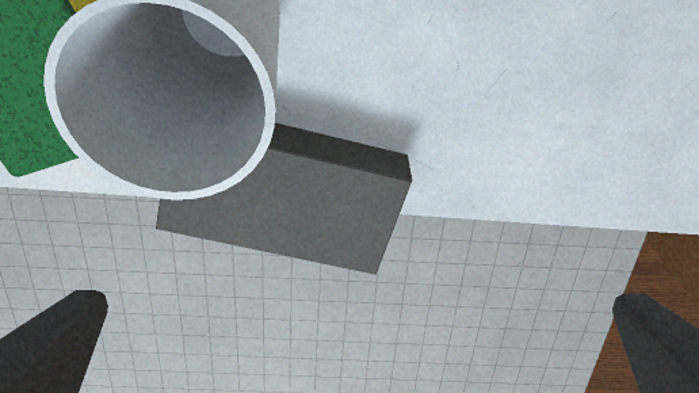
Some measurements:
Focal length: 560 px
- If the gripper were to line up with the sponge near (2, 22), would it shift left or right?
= left
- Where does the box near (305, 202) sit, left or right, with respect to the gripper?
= left
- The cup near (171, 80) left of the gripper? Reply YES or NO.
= YES
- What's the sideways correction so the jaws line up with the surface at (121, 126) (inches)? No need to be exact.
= left by 3
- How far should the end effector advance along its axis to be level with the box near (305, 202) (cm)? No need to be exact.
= 15
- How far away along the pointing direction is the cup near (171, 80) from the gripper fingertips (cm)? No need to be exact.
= 14
